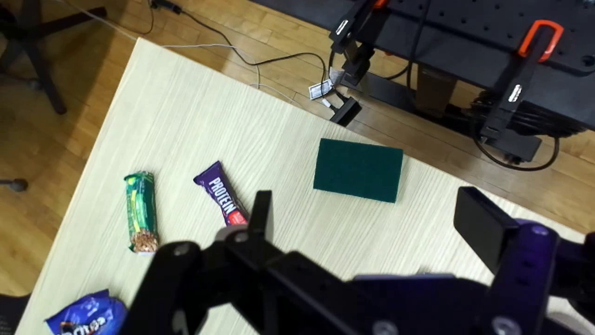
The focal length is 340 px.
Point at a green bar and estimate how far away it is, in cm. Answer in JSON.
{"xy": [140, 212], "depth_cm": 53.7}
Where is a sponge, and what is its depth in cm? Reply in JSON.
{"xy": [358, 170], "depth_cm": 43.8}
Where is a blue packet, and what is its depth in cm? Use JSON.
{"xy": [91, 314], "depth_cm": 53.7}
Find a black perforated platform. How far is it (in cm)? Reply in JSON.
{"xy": [465, 50], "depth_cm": 39.1}
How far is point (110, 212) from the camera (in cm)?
58.5
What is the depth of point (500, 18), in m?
0.373
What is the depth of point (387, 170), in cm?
42.8
